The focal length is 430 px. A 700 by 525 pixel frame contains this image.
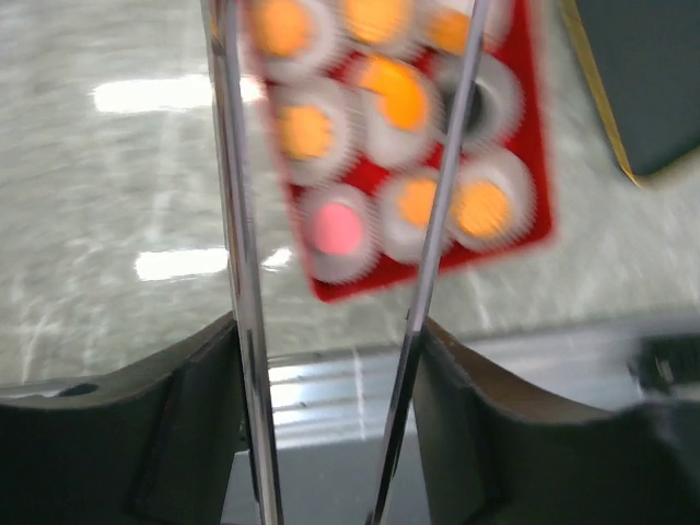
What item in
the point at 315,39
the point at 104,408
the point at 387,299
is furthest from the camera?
the point at 387,299

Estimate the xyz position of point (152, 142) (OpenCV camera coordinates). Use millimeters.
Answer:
(-157, -98, 341)

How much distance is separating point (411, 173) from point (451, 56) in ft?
0.305

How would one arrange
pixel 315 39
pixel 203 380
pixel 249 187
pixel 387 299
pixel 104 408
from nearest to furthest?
pixel 104 408 → pixel 203 380 → pixel 315 39 → pixel 249 187 → pixel 387 299

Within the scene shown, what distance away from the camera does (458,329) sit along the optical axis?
418mm

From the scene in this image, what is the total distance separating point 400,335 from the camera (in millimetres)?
412

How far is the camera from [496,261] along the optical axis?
1.328 ft

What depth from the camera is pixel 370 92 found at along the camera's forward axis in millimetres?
340

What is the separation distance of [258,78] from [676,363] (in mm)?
498

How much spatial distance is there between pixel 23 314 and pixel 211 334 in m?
0.350

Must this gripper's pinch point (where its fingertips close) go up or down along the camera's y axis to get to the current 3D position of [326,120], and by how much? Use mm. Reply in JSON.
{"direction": "up", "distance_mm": 132}

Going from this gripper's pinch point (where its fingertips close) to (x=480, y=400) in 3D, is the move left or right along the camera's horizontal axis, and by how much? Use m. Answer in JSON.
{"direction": "right", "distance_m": 0.029}

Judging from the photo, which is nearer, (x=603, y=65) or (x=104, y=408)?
(x=104, y=408)

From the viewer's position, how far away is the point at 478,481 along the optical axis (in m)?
0.067

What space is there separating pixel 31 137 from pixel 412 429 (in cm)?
42.6

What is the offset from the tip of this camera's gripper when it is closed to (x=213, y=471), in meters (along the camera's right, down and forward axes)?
(-0.028, 0.034, -0.044)

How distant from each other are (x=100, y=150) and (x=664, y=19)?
48.3cm

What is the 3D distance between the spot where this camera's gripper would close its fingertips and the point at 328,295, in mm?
192

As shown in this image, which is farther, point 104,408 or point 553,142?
point 553,142

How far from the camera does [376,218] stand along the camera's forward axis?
13.97 inches

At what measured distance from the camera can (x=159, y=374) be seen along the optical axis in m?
0.085

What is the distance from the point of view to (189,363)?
0.301ft

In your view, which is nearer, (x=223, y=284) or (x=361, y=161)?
(x=361, y=161)

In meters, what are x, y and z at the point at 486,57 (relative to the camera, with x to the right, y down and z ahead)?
(0.107, -0.162, 0.331)

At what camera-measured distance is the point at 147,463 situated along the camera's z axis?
0.070 m

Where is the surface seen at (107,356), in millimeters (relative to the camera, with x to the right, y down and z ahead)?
(-217, 82, 382)

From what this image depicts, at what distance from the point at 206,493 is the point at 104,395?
0.141 feet
